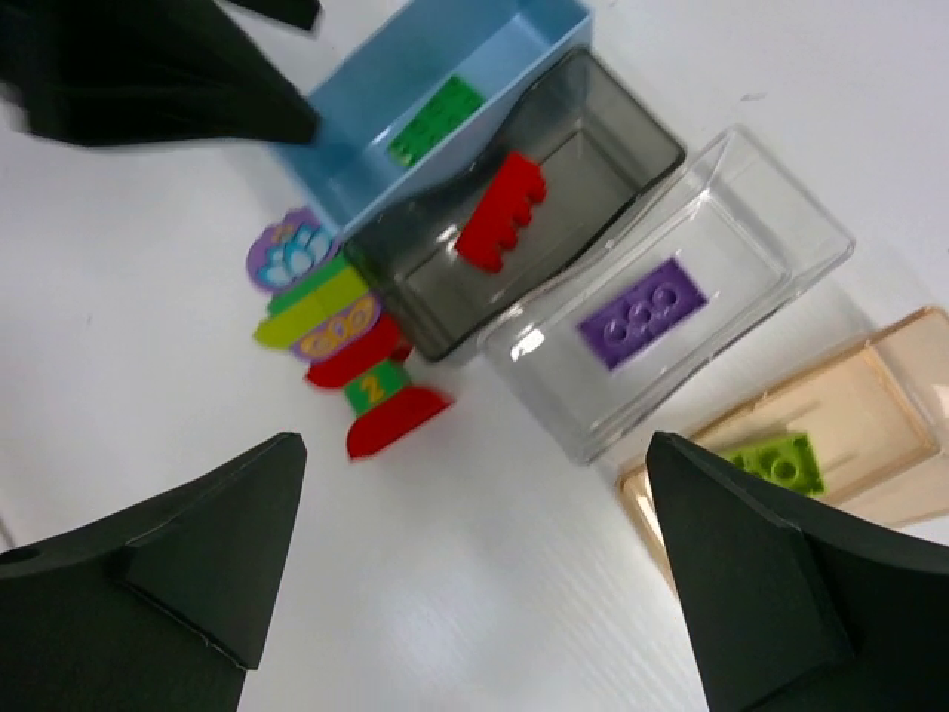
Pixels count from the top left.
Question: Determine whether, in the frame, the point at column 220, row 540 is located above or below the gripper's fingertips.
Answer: below

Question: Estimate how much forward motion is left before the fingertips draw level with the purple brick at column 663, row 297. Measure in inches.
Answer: 5.8

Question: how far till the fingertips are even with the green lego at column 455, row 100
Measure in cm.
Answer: 26.7

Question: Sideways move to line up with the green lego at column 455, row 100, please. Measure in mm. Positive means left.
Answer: +12

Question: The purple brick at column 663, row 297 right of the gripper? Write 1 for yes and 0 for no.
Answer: 1

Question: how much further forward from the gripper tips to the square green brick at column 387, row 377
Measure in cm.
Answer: 12.6

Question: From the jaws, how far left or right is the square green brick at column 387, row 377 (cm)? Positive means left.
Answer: +5.0

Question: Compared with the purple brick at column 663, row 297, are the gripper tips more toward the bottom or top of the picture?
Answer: bottom

